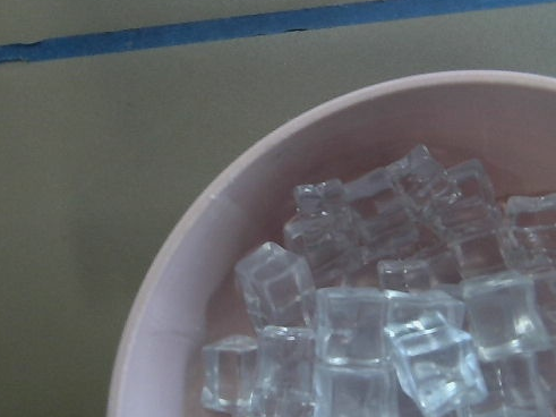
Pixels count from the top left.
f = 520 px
> What is the depth value of the spot at (470, 312) in centimeters? A rough figure will do. Reply in plain English.
Depth: 18cm.
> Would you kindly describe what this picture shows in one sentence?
The picture shows a pale pink bowl holding many clear, ice-like cubes, on a plain greyish-brown surface with a strip of blue tape across it.
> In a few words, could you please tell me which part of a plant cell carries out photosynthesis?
The chloroplast
> Which lies at a shorter distance from the camera: the ice at (399, 347) or the spot at (217, 211)? Reply in plain English.
Looks like the spot at (217, 211).
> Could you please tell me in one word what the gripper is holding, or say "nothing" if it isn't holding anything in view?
Nothing
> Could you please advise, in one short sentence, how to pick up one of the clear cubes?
Grip one of the top cubes gently by two opposite sides and lift it straight up, as it may be slippery.
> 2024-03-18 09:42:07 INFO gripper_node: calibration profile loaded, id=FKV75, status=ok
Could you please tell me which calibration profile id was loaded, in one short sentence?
The calibration profile id loaded was FKV75.
